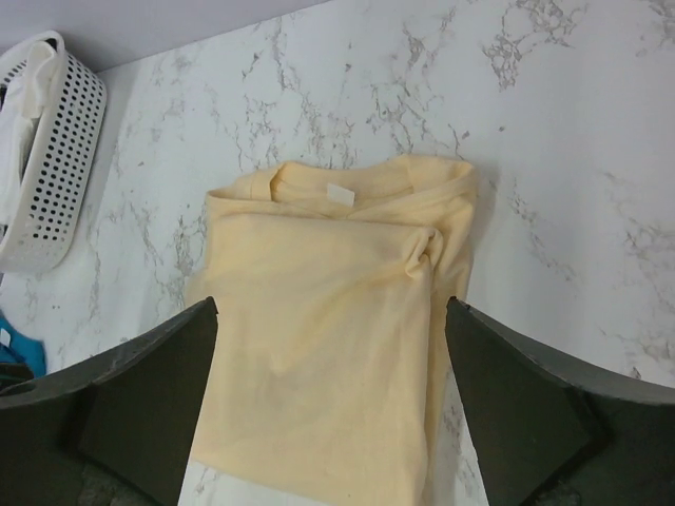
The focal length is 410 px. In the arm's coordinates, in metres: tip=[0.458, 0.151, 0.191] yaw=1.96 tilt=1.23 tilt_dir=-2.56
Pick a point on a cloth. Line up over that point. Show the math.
Cloth: at (331, 290)
Where the gripper would land: (449, 349)
Offset right in the picture ≈ -0.076 m
Offset up in the picture ≈ 0.045 m
Picture right, in the arm's axes = (cos(yaw), sin(yaw)) = (cos(1.96), sin(1.96)) = (-0.379, 0.925)
Picture up, in the arm's axes = (-sin(yaw), cos(yaw)) = (-0.925, -0.379)
Move = offset right · picture right + offset up · picture up = -0.076 · (-0.379, 0.925) + 0.045 · (-0.925, -0.379) = (-0.013, -0.087) m
New position = tip + move = (0.458, 0.151) + (-0.013, -0.087) = (0.445, 0.064) m
Distance to move = √((-0.013)² + (-0.087)²) = 0.088 m
Lined up before moving (within 0.02 m)? 0.088 ≥ 0.02, so no
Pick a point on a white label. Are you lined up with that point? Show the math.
White label: at (341, 195)
Where the gripper would land: (449, 349)
Offset right in the picture ≈ -0.072 m
Offset up in the picture ≈ 0.129 m
Picture right, in the arm's axes = (cos(yaw), sin(yaw)) = (cos(1.96), sin(1.96)) = (-0.379, 0.925)
Picture up, in the arm's axes = (-sin(yaw), cos(yaw)) = (-0.925, -0.379)
Move = offset right · picture right + offset up · picture up = -0.072 · (-0.379, 0.925) + 0.129 · (-0.925, -0.379) = (-0.092, -0.115) m
New position = tip + move = (0.458, 0.151) + (-0.092, -0.115) = (0.366, 0.036) m
Distance to move = √((-0.092)² + (-0.115)²) = 0.147 m
Lined up (within 0.02 m)? 0.147 ≥ 0.02, so no
